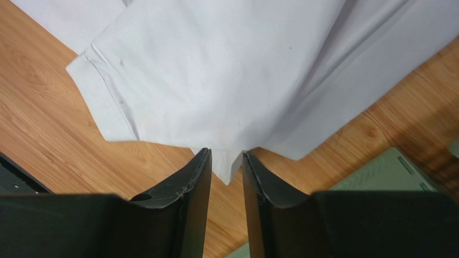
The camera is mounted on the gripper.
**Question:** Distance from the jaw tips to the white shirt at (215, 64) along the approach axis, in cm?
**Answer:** Around 7 centimeters

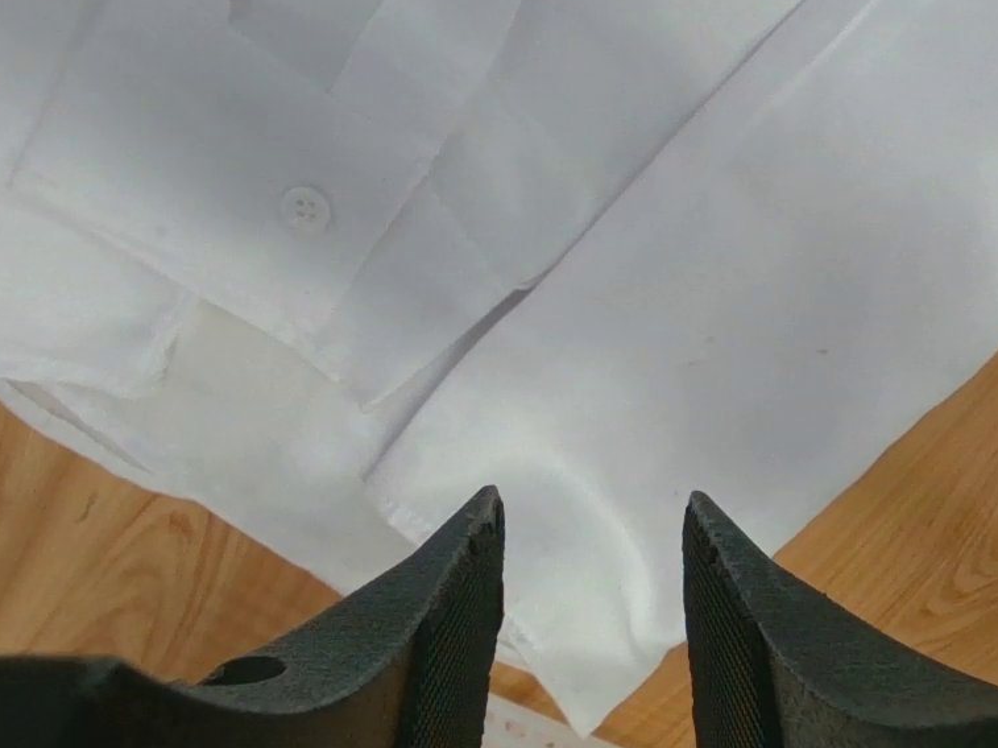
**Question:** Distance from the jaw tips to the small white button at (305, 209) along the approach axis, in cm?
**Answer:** Around 9 centimeters

